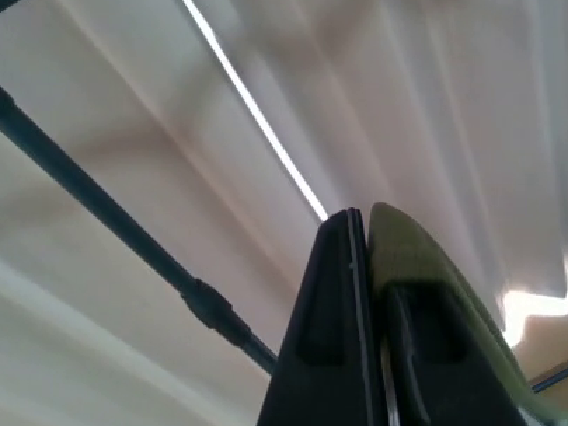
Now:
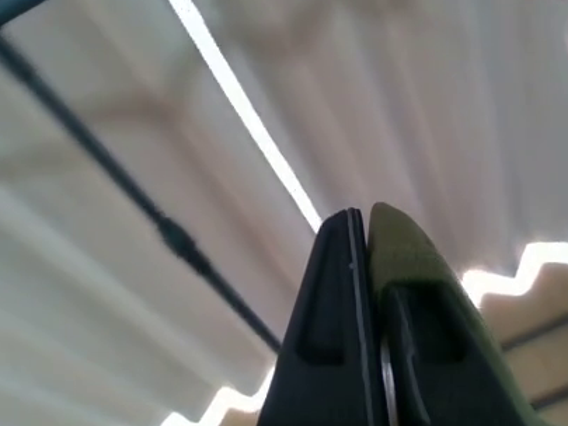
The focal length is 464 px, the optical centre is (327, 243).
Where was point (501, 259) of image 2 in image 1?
[547, 279]
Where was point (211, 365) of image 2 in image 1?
[229, 415]
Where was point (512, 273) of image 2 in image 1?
[562, 294]
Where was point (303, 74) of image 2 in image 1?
[334, 87]
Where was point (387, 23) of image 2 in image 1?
[432, 21]
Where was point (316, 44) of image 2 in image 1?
[350, 50]
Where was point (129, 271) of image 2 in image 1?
[136, 326]
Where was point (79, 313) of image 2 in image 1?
[79, 377]
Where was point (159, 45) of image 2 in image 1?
[164, 61]
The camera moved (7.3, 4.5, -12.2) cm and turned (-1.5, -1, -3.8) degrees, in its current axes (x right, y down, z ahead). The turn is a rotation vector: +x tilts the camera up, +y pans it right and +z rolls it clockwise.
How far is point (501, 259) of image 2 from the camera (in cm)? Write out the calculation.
In image 1: (547, 279)
Lens distortion: small
With the camera's turn undone = (547, 279) rotated by (1.5, 1, 3.8) degrees = (554, 282)
Shift in x = 554 - 501 = 53 px
Pixels from centre = 554 - 327 = 227 px
Depth = (focal length * move right - pixels from centre * move ahead) / shift = (464 * 7.3 - 227 * (-12.2)) / 53 = (3387.2 - (-2769.4)) / 53 = 6156.6 / 53 = 116.2 cm
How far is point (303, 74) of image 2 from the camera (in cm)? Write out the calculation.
In image 1: (334, 87)
Lens distortion: small
With the camera's turn undone = (334, 87) rotated by (1.5, 1, 3.8) degrees = (353, 74)
Shift in x = 353 - 303 = 50 px
Pixels from centre = 353 - 327 = 26 px
Depth = (focal length * move right - pixels from centre * move ahead) / shift = (464 * 7.3 - 26 * (-12.2)) / 50 = (3387.2 - (-317.2)) / 50 = 3704.4 / 50 = 74.1 cm
